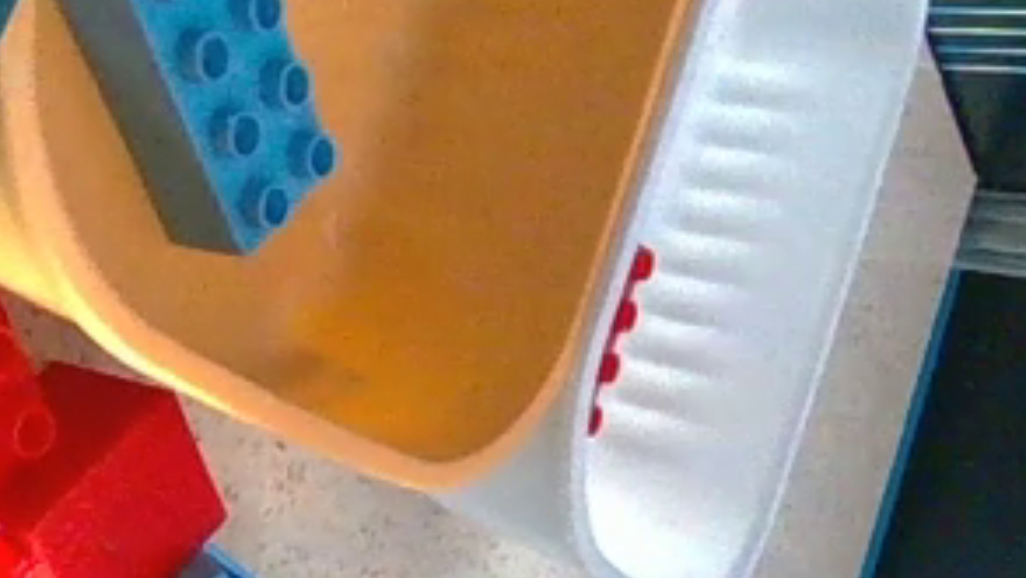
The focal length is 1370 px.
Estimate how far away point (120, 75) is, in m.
0.24
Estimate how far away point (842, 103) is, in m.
0.45
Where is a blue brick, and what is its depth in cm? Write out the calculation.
Pixel: (190, 54)
Edge pixels: (108, 101), (285, 17)
Span in the image = √((285 − 108)² + (101 − 17)²) = 196 px
Actual span ≈ 3.5 cm
Distance = focal length × actual span ÷ span in the image = 1370 × 3.5 ÷ 196 = 24.5 cm
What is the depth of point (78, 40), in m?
0.24
